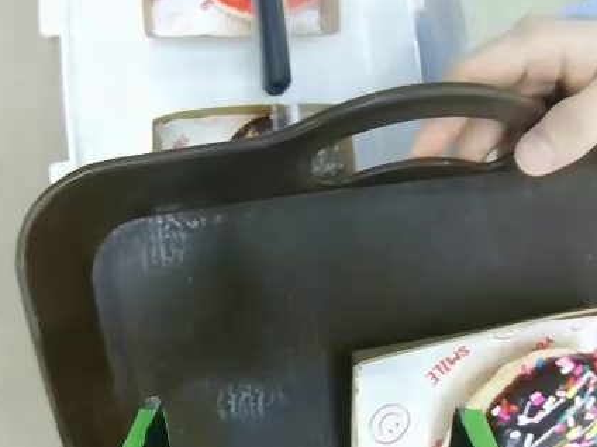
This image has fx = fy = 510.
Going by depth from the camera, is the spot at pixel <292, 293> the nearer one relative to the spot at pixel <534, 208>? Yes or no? yes
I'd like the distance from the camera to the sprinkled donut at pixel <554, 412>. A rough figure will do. Approximately 6 inches.
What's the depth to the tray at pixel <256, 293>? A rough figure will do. It's 7 inches away.
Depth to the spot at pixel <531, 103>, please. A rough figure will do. Depth: 7 inches.
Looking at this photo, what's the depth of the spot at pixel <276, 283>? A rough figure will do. Maybe 7 inches.
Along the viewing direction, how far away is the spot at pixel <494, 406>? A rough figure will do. About 6 inches from the camera.
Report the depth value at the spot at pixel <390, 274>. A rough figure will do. Depth: 8 inches.
